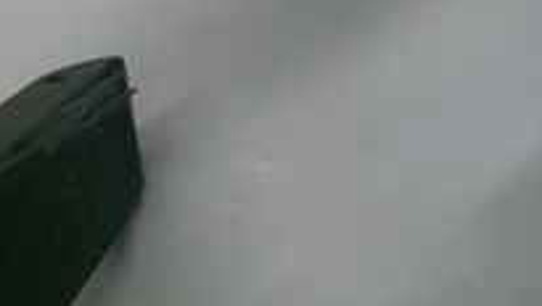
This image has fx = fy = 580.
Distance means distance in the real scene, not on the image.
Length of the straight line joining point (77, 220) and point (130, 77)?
4.0 cm.
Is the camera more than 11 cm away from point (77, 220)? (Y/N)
N.
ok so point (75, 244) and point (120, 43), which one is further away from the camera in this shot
Point (120, 43).
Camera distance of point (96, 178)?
7.9 cm.
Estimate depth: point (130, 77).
10.9 cm.
